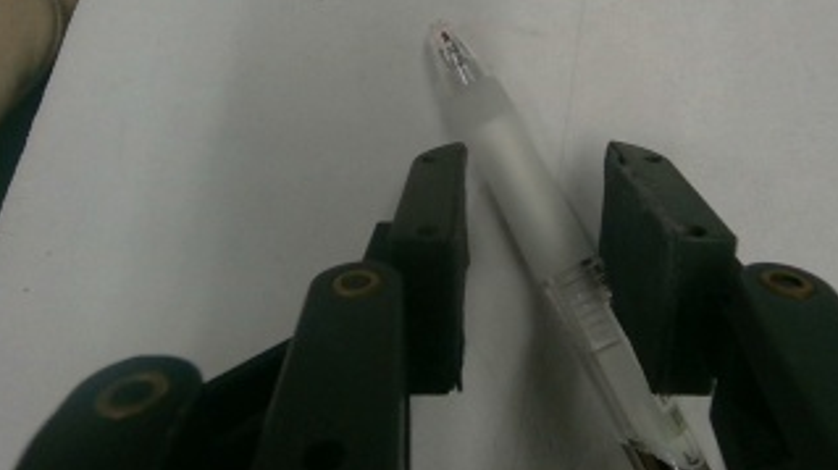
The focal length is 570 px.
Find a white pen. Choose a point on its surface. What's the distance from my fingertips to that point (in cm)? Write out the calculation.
Where the fingertips would meet: pixel (529, 203), depth ~ 11.2 cm
White pen: pixel (484, 119), depth ~ 11.5 cm
Ahead = object depth - fingertip depth = 11.5 - 11.2 = 0.3 cm
Right of the fingertips ~ -0.9 cm
Down from the fingertips ~ -1.7 cm
Total distance = sqrt(ahead**2 + right**2 + down**2) = sqrt(0.3**2 + (-0.9)**2 + (-1.7)**2) = 1.9 cm
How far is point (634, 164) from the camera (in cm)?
8.8
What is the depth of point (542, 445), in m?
0.103
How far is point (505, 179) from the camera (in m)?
0.112
